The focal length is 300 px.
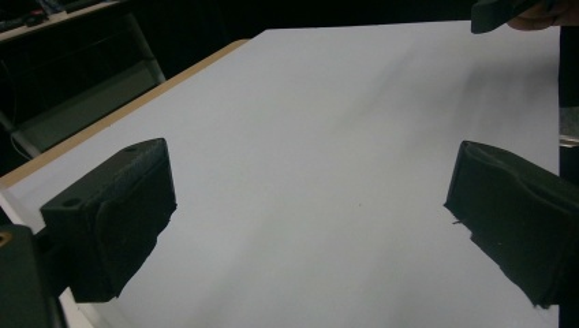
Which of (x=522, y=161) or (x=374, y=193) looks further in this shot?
(x=374, y=193)

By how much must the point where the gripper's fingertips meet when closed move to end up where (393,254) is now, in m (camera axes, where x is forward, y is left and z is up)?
(0.075, -0.056, -0.055)

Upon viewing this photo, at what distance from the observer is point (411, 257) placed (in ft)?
0.600

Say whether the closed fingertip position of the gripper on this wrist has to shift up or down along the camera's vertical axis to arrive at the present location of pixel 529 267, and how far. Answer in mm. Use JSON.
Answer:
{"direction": "down", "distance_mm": 22}

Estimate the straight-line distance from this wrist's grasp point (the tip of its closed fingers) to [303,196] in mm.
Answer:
133

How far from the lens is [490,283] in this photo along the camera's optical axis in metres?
0.162

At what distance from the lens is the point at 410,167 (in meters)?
0.245

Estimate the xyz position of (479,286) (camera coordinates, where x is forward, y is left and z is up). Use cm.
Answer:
(16.2, -10.5, -6.7)

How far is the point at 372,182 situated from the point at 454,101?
0.148 meters

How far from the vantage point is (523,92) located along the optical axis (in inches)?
11.74

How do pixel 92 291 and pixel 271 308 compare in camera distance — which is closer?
pixel 92 291

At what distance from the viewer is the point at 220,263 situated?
0.208 m

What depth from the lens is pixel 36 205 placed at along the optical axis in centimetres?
30.9

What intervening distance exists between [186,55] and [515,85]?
241.9cm

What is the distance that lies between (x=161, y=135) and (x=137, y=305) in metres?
0.230

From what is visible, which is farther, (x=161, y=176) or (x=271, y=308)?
(x=271, y=308)

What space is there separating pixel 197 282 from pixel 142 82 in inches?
72.51

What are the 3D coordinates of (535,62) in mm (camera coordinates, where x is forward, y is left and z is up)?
(340, -285, 118)

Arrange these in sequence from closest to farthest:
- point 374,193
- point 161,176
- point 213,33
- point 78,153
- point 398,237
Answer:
point 161,176 < point 398,237 < point 374,193 < point 78,153 < point 213,33

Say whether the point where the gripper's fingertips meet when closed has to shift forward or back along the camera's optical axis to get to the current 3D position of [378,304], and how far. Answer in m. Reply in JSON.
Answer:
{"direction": "forward", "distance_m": 0.054}

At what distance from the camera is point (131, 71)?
1.694m

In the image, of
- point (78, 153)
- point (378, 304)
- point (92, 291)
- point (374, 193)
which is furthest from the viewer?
point (78, 153)

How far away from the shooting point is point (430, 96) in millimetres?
324

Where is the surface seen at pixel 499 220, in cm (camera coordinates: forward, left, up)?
(7.4, -5.3, -1.4)

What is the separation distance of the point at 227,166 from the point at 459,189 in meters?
0.238

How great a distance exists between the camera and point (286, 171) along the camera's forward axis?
272mm

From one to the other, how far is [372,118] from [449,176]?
0.358 feet
